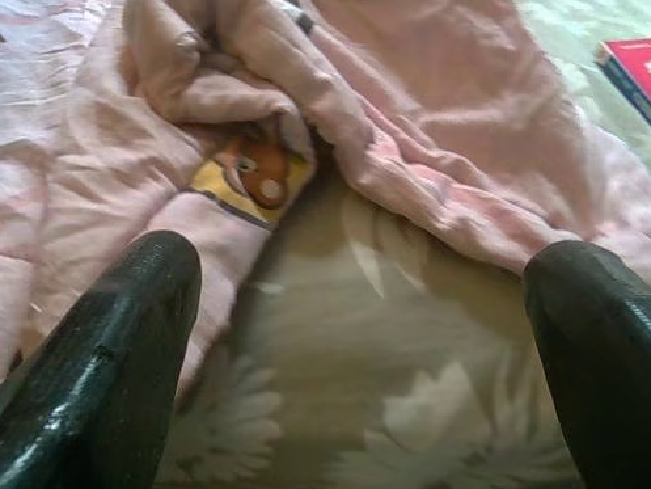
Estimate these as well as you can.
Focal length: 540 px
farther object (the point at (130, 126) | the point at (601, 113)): the point at (601, 113)
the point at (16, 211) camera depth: 0.26 m
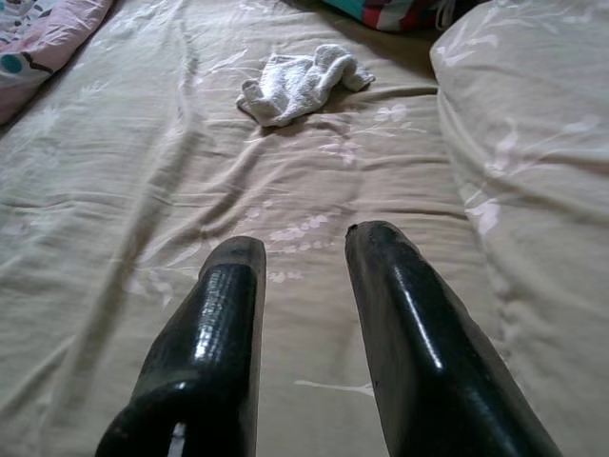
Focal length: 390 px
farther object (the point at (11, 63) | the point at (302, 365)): the point at (11, 63)
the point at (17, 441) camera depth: 0.30 m
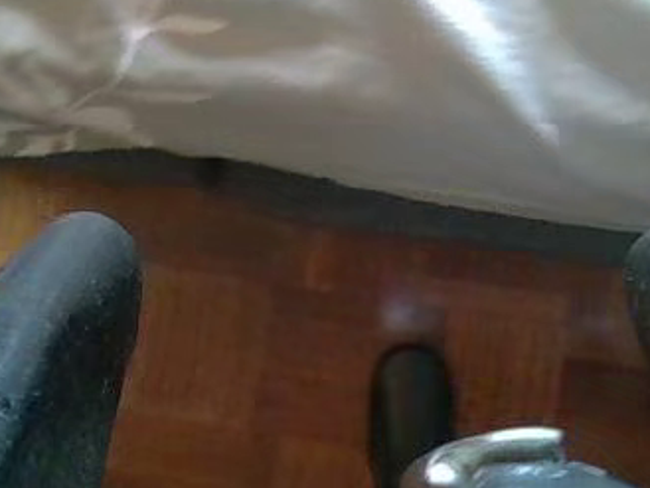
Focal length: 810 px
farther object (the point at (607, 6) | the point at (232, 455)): the point at (232, 455)
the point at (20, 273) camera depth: 0.08 m
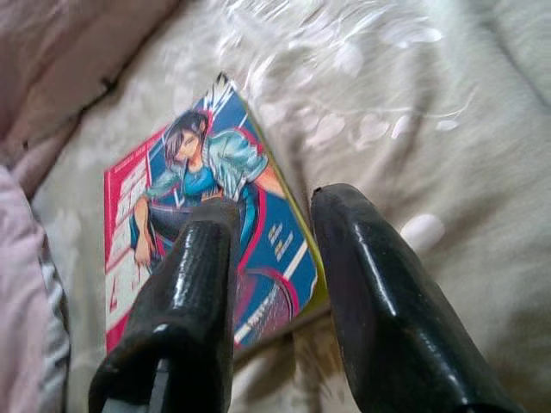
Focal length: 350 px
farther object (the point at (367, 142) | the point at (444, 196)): the point at (367, 142)
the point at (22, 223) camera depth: 0.30 m
